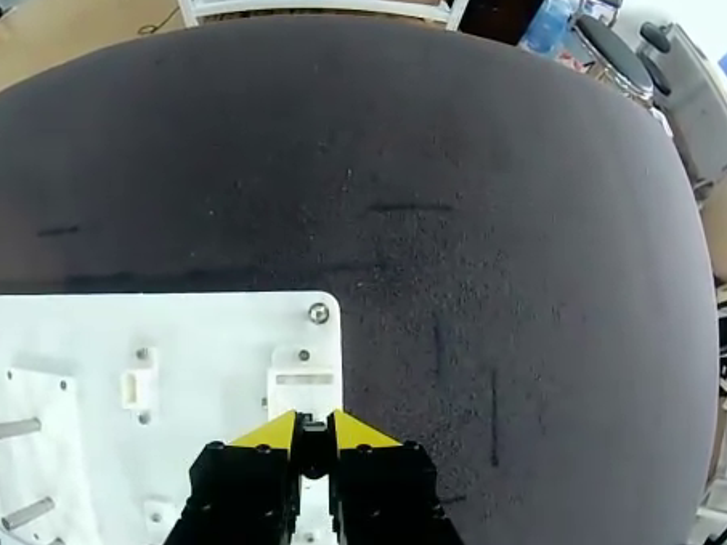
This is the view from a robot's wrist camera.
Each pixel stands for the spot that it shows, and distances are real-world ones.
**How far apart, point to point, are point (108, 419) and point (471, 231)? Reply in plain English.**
Roughly 21.8 cm.

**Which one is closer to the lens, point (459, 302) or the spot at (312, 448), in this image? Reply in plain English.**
Going with the spot at (312, 448).

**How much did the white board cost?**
The photo doesn't show what the white board cost, so I can't tell.

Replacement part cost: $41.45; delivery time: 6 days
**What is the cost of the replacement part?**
The replacement part costs $41.45.

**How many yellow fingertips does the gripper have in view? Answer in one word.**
Two

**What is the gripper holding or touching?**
It seems to have a small, dark greyish object between its fingertips, though I can't tell what it is.

